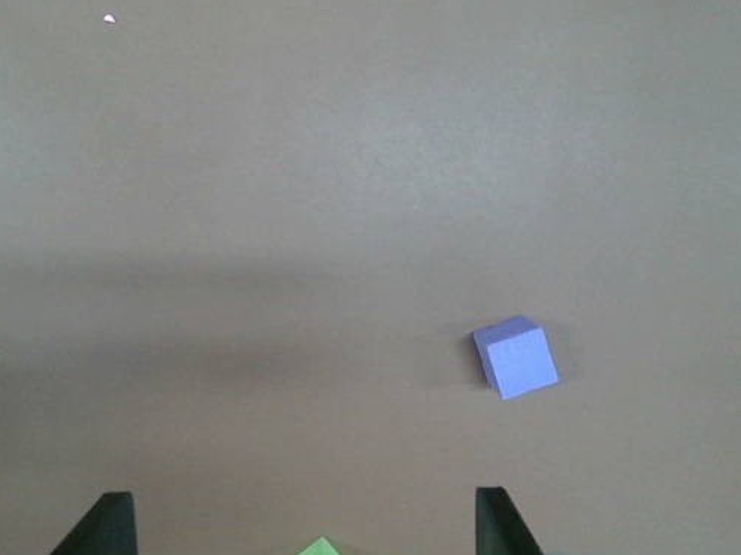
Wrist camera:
How much lateral travel brings the tool tip in line with the matte light-blue foam cube at (513, 346)? I need it in m. Roughly is fine. Answer in a sentence.
Answer: I'd say 0.18 m to the right.
How far forward along the tool axis does the matte light-blue foam cube at (513, 346) sit relative to the gripper's fingertips? I need it in m. Roughly is fine. Tell me briefly.
Answer: 0.40 m or so.
